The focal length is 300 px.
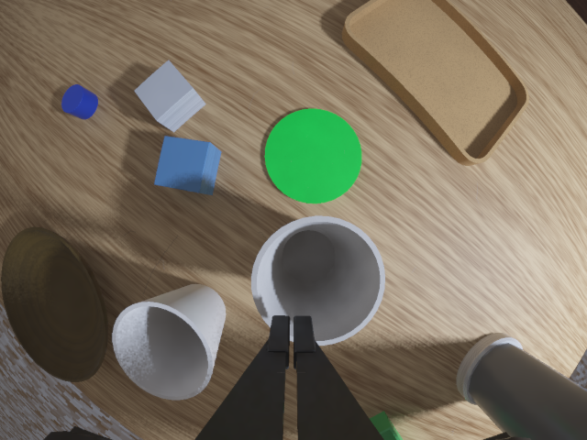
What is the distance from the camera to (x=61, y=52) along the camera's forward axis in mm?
249

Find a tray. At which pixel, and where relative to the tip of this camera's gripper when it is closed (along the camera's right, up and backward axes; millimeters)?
(440, 71), offset (152, 206, -106)

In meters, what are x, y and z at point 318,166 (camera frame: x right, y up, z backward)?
(0.022, 0.047, -0.253)

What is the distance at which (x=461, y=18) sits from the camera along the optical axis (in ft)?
0.779

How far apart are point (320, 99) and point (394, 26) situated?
0.401 ft

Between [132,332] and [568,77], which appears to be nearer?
[132,332]

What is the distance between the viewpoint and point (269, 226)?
259mm

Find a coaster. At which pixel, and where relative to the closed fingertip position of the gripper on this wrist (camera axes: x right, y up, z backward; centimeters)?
[313, 156], offset (1.8, 10.9, -10.7)

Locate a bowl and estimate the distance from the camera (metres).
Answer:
(54,304), 0.256 metres

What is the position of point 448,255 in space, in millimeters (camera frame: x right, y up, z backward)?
(151, -35, -261)

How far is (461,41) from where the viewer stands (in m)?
0.251

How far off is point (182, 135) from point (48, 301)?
0.256 metres

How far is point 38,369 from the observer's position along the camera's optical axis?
88.1 centimetres

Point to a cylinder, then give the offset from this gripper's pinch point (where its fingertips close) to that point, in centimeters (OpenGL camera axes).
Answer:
[79, 102], offset (-21.2, 17.1, -7.8)

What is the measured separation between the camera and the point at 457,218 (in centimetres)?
26.0

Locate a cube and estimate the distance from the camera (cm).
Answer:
(188,165), 21.6 cm

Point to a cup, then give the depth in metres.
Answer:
(319, 277), 0.257 metres

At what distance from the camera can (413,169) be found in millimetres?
258

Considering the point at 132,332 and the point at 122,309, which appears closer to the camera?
the point at 132,332

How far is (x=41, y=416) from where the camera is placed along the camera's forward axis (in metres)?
0.890

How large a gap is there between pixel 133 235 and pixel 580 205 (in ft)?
1.762

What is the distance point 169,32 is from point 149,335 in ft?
0.974
